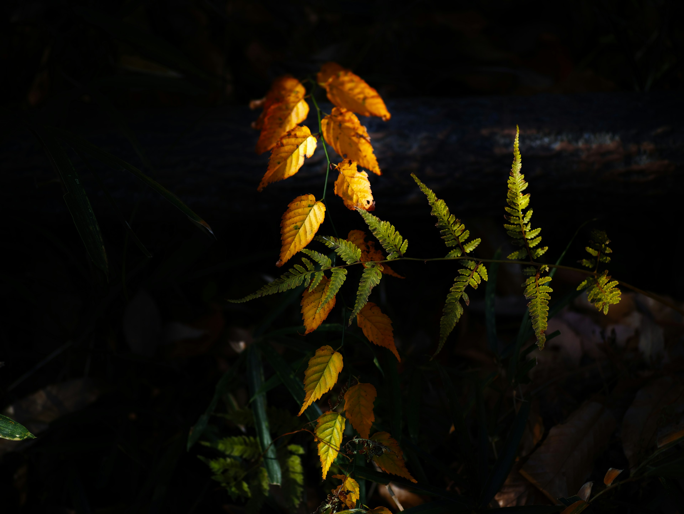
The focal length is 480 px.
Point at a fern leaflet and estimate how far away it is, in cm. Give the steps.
Pixel: (457, 296)
Opposite edges: (432, 356), (475, 263)
Size in the image = sqrt((475 - 432)^2 + (356 - 263)^2) = 102 px
True size ≈ 5.4 cm
Distance = focal length * true size / size in the image = 480 * 5.4 / 102 = 25.4 cm
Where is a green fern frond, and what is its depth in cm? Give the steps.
Pixel: (517, 214)
Opposite edges: (516, 125), (525, 255)
Size in the image = sqrt((525 - 516)^2 + (255 - 125)^2) = 130 px
True size ≈ 7.0 cm
Distance = focal length * true size / size in the image = 480 * 7.0 / 130 = 25.8 cm
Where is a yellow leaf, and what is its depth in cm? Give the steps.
Pixel: (351, 92)
Opposite edges: (320, 70), (389, 118)
Size in the image = sqrt((389 - 320)^2 + (118 - 70)^2) = 84 px
True size ≈ 5.9 cm
Distance = focal length * true size / size in the image = 480 * 5.9 / 84 = 33.7 cm
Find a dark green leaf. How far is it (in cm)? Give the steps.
Pixel: (129, 168)
Opposite edges: (52, 127), (213, 233)
Size in the image = sqrt((213 - 52)^2 + (233 - 127)^2) = 193 px
True size ≈ 12.1 cm
Distance = focal length * true size / size in the image = 480 * 12.1 / 193 = 30.1 cm
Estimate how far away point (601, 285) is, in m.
0.262
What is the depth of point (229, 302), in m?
0.473
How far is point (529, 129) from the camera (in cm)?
42.1
